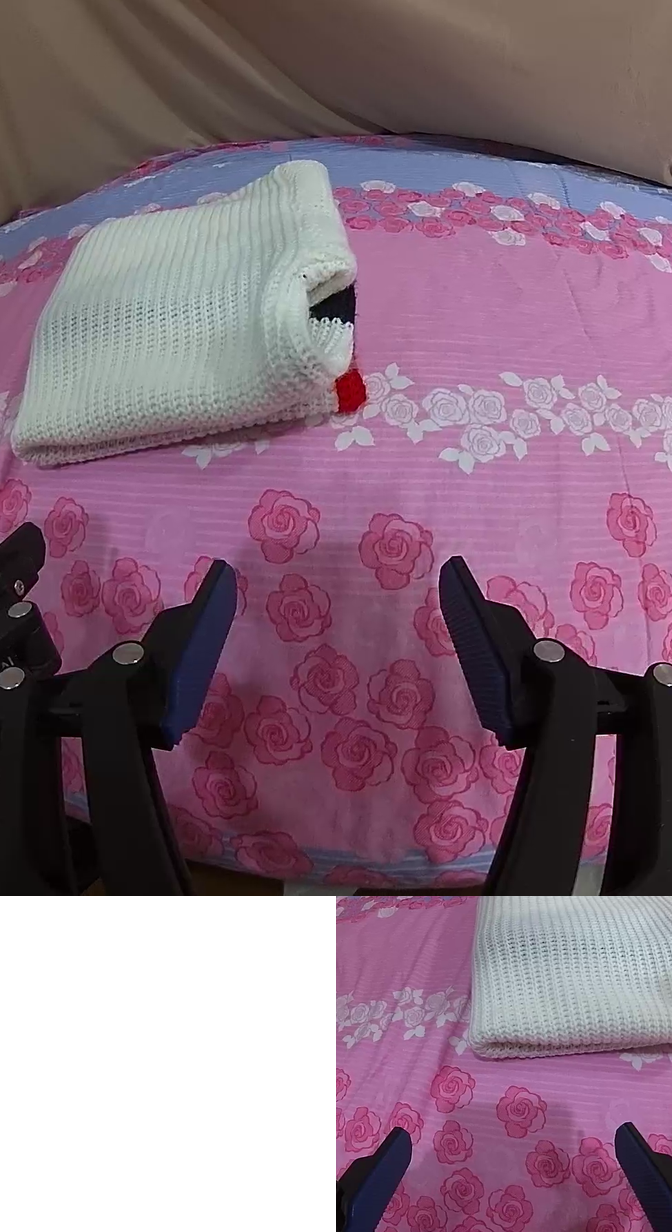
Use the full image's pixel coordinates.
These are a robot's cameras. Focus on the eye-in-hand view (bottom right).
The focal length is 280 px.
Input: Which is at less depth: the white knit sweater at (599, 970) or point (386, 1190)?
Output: Point (386, 1190), by the look of it.
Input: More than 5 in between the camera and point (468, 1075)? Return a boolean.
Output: True
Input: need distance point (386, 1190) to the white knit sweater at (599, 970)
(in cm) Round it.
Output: Looks like 19 cm.
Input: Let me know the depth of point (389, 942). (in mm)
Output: Somewhere near 330 mm.
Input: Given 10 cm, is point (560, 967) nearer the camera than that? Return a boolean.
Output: False
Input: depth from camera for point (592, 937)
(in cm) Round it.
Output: Somewhere near 20 cm.
